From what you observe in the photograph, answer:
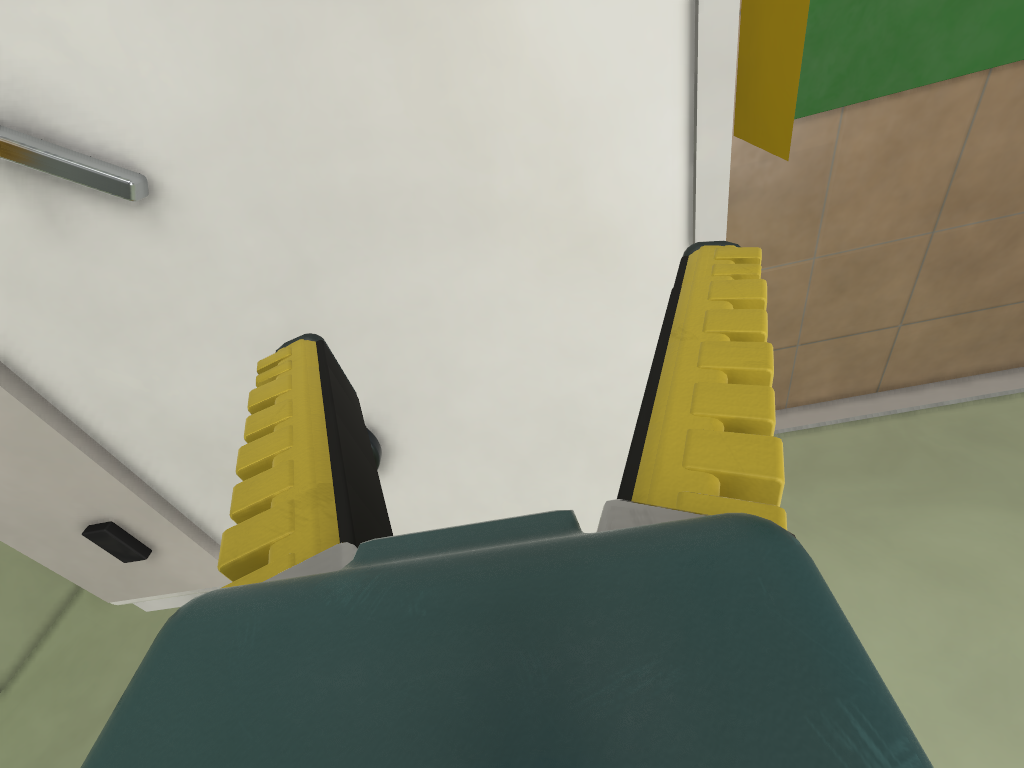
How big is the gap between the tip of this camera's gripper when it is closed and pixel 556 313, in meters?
0.203

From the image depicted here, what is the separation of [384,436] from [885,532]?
1440 mm

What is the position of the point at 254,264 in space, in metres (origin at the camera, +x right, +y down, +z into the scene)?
(-0.179, -0.083, 0.309)

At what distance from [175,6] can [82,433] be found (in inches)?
14.56

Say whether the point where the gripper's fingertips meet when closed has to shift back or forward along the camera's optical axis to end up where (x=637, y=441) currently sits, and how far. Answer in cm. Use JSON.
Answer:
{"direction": "back", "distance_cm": 6.4}

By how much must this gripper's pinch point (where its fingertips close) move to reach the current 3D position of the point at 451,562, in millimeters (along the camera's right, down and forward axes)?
(-4, 38, -87)

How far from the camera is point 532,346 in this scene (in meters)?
0.355

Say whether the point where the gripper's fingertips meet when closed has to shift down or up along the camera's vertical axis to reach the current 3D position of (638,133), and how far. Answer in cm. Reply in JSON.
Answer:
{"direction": "up", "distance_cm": 13.1}

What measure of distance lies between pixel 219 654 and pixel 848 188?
4.880 ft

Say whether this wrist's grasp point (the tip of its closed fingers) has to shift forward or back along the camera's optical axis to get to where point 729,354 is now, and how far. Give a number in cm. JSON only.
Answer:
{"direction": "back", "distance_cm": 5.7}

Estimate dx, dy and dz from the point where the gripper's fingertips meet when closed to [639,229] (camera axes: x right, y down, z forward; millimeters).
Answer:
(88, -86, 158)

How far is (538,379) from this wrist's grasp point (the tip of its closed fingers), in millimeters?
238

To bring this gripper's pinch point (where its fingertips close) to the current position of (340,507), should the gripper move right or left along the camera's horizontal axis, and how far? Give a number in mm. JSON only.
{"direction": "left", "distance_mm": 28}

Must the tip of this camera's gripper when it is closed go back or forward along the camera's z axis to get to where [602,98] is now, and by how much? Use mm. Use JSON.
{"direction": "forward", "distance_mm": 111}

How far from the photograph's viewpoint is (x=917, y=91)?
99.7cm

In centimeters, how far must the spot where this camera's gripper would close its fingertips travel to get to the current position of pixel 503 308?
19.7

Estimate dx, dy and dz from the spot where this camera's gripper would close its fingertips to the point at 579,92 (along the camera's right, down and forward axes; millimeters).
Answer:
(41, -146, 109)

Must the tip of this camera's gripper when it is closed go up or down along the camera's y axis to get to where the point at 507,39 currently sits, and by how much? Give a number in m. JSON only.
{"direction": "up", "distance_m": 0.164}

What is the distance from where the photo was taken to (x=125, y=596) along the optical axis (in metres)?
0.567

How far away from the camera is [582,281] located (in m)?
0.320
